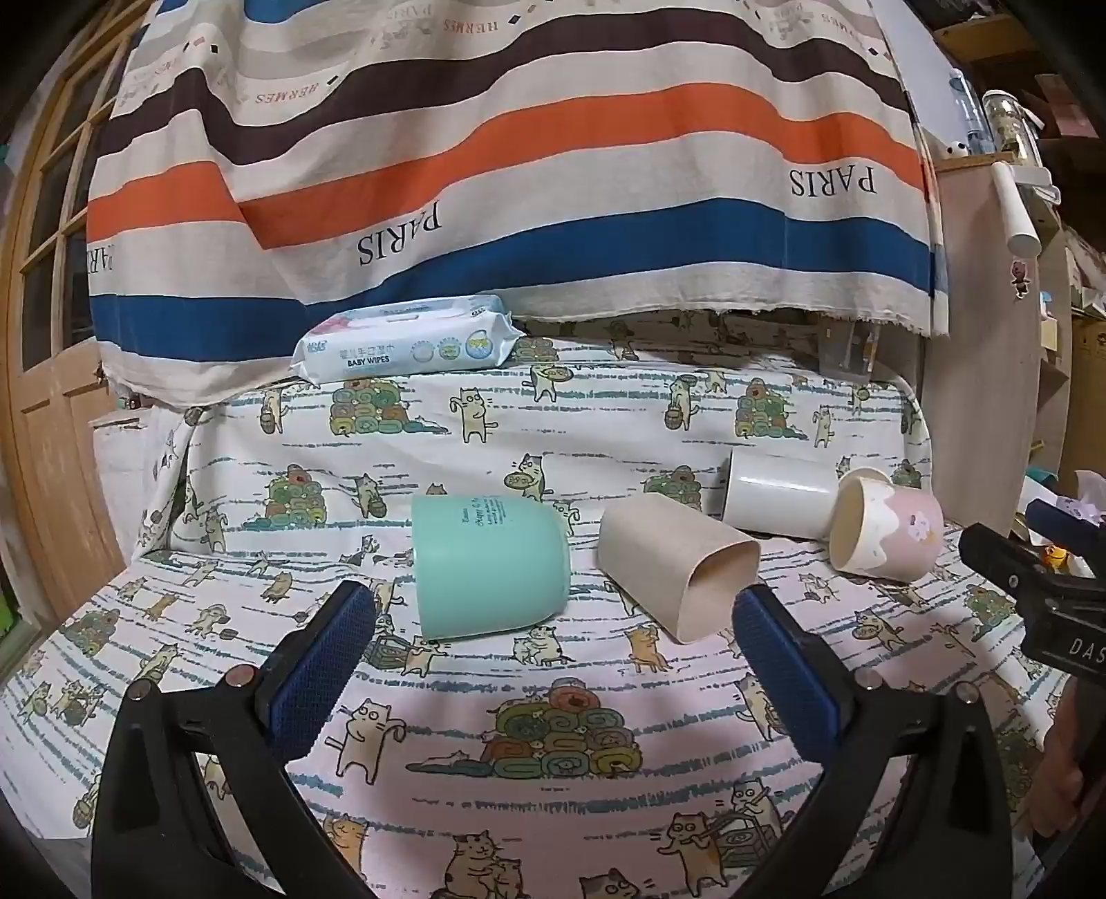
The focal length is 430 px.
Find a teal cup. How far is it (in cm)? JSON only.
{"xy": [493, 569], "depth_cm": 22.5}
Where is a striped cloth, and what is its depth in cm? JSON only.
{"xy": [297, 163], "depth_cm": 29.5}
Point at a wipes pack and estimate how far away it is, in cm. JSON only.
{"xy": [451, 332], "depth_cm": 35.4}
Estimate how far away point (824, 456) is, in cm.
44.1
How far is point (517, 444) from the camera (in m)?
0.393
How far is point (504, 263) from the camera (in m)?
0.412
